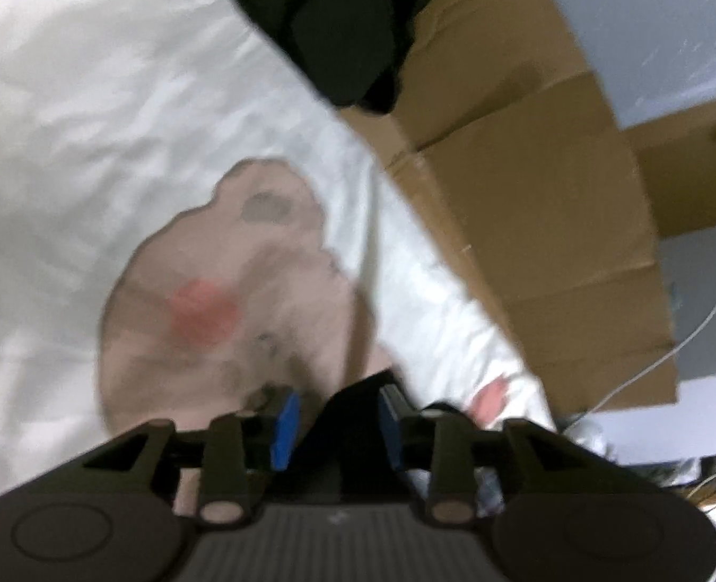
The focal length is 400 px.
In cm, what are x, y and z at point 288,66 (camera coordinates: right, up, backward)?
(-5.0, 17.0, -25.9)

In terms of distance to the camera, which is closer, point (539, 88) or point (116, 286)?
point (116, 286)

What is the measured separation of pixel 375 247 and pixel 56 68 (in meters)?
0.239

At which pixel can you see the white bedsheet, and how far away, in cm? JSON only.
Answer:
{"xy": [49, 153], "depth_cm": 13.5}

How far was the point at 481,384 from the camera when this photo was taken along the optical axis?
1.213 feet

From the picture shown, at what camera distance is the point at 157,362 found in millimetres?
161

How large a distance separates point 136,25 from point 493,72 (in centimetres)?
30.6

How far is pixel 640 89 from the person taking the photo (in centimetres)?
29.5

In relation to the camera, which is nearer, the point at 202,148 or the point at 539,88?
the point at 202,148

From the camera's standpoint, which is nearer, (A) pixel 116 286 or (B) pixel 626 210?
(A) pixel 116 286

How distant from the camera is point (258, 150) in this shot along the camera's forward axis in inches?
8.85

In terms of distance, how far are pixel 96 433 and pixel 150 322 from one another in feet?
0.188

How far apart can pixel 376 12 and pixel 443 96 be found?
0.393ft

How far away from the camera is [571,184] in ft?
1.125

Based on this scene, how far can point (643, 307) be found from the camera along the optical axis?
36.5cm

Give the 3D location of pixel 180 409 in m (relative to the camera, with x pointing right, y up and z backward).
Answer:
(-0.082, -0.055, -0.163)

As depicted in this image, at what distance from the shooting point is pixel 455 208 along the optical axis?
0.427 metres

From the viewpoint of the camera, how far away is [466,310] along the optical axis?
371 millimetres
